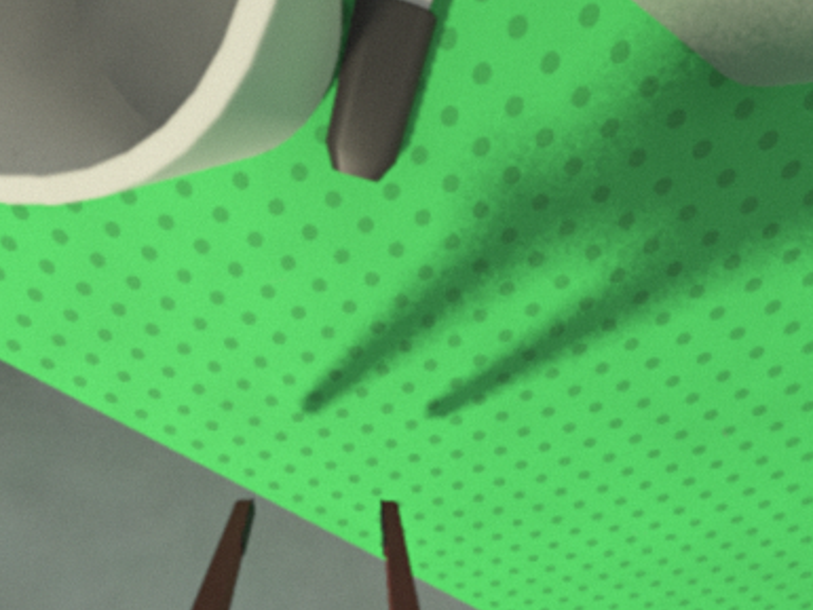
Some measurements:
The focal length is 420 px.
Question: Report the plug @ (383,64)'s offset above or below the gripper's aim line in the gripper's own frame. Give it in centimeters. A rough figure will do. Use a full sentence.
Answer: In the wrist view, the vertical jog that puts the tool tip in line with the plug @ (383,64) is 12 cm up.

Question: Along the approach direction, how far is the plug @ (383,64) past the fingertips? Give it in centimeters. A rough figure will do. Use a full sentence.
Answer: Measured along the approach axis, the fingertips are short of the plug @ (383,64) by 2 cm.

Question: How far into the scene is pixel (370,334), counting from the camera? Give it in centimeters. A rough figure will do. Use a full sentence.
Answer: The estimated depth of pixel (370,334) from the camera is 14 cm.

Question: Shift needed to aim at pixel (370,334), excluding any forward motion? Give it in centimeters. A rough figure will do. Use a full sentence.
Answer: Aiming the tool tip at pixel (370,334) without moving forward requires 2 cm to the right and 5 cm up.

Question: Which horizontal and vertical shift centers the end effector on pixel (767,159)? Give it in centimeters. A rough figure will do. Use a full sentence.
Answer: Aligning the claw with pixel (767,159) in the gripper frame takes 13 cm to the right and 10 cm up.

